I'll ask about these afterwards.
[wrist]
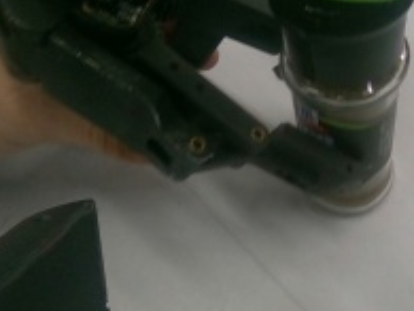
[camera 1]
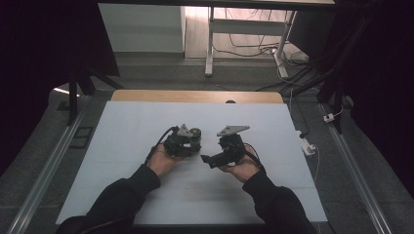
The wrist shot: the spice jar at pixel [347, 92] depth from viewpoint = 5.3 inches.
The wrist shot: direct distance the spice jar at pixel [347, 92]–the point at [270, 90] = 4.6 inches.
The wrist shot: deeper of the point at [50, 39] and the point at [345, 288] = The point at [345, 288].
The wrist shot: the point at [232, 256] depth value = 7.8 inches.
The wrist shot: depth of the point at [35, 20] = 5.2 inches.
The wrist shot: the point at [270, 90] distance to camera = 9.8 inches.
